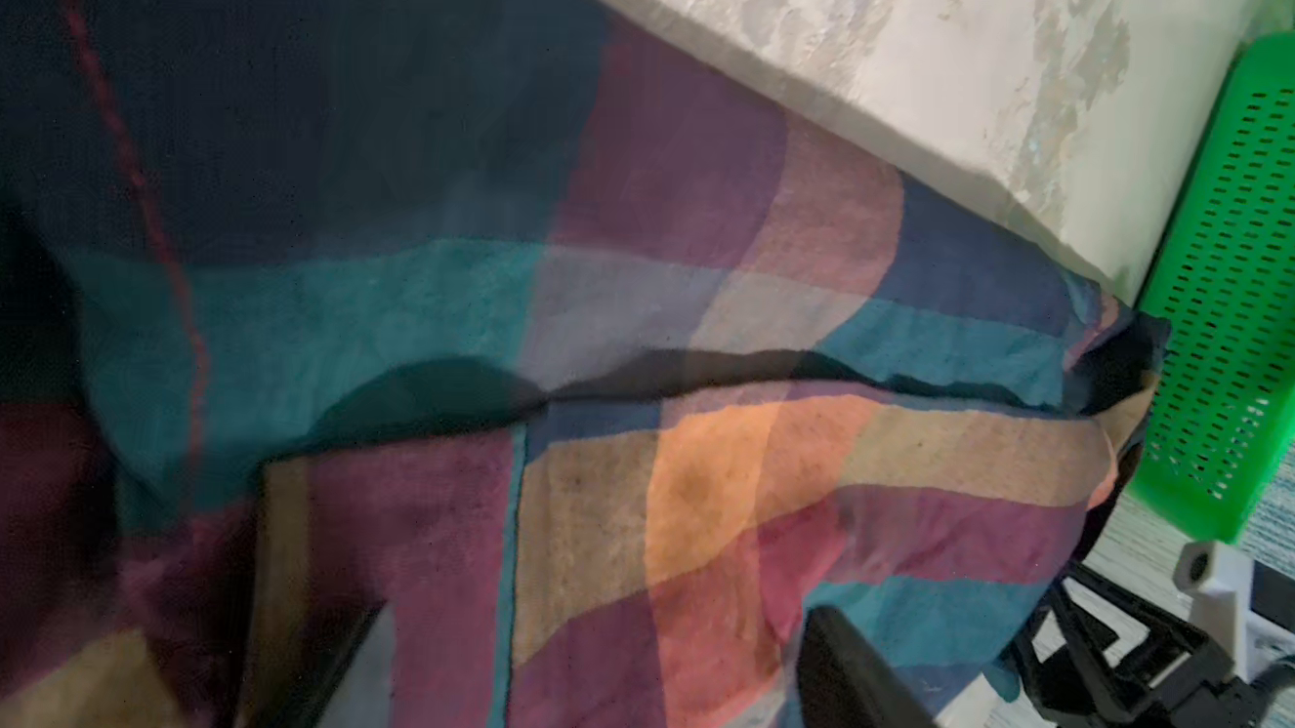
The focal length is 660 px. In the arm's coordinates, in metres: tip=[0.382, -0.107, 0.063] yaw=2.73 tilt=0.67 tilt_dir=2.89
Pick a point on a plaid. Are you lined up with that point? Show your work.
Plaid: pixel (465, 171)
Going straight down, the gripper lands at: (496, 539)
Gap right in the image ≈ 0.001 m
Gap up in the image ≈ 0.059 m
Image right, in the arm's axes = (cos(yaw), sin(yaw)) = (cos(2.73), sin(2.73)) = (-0.916, 0.400)
Image up, in the arm's axes = (-sin(yaw), cos(yaw)) = (-0.400, -0.916)
Move = gap right × image right + gap up × image up = 0.001 × (-0.916, 0.400) + 0.059 × (-0.400, -0.916) = (-0.025, -0.054) m
New position = tip + move = (0.382, -0.107) + (-0.025, -0.054) = (0.357, -0.161) m
Distance to move = √((-0.025)² + (-0.054)²) = 0.060 m
Lined up (within 0.02 m)? 0.060 ≥ 0.02, so no
